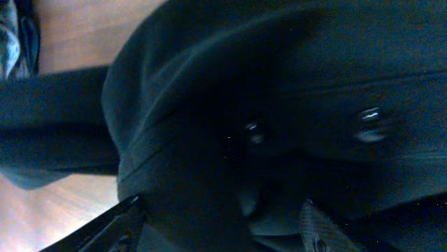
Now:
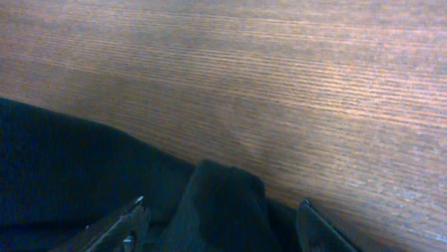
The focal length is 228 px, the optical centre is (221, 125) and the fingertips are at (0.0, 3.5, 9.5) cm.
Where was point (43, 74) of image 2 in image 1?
[88, 40]
